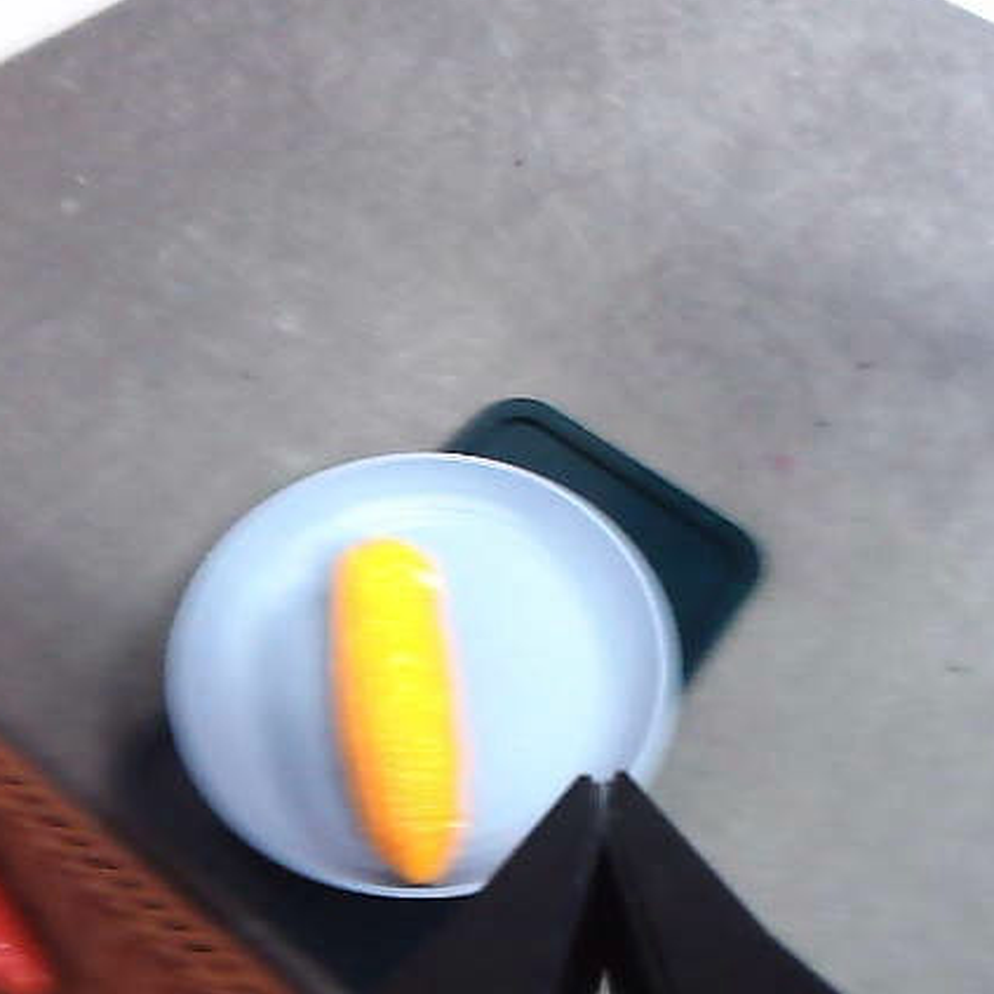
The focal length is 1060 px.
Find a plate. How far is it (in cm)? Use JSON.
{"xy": [558, 614], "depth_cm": 48.9}
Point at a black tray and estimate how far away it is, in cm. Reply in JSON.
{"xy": [339, 943], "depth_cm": 40.4}
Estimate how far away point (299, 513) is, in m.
0.48
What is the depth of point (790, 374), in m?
0.59
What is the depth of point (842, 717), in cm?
48.1
